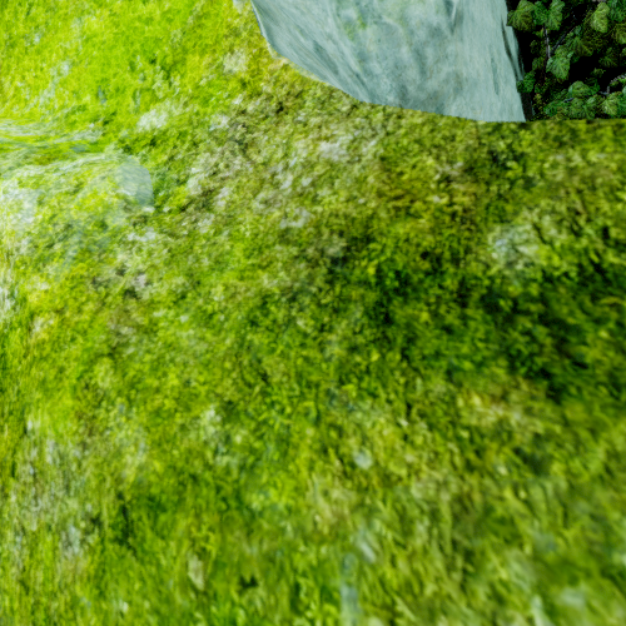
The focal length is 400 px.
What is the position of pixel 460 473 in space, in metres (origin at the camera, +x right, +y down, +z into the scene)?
(0.17, 0.18, 0.47)

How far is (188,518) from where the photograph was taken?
1.80 ft

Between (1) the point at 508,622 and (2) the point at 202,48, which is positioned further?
(2) the point at 202,48

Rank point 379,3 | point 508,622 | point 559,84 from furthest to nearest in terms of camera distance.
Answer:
1. point 559,84
2. point 379,3
3. point 508,622

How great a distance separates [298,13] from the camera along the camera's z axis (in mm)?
1547

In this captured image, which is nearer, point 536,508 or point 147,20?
point 536,508

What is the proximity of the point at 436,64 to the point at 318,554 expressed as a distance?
6.92 ft

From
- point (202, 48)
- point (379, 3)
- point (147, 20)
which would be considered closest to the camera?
point (202, 48)

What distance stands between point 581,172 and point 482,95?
2076 millimetres

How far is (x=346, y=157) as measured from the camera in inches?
30.3

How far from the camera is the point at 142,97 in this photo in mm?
1282

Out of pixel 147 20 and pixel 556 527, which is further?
pixel 147 20

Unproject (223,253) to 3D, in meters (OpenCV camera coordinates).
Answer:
(-0.18, -0.12, 0.77)

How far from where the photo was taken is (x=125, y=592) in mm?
554

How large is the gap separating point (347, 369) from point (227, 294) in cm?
27

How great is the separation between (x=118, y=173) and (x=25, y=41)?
1.38 meters

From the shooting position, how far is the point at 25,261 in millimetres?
895

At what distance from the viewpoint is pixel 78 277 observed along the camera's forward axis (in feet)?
2.76

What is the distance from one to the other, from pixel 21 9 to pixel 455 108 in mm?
2169

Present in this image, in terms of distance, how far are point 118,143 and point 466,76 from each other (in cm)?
178

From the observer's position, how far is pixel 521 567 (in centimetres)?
43

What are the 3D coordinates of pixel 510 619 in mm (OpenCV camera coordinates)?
(198, 308, 420)

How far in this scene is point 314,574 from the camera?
0.48 metres
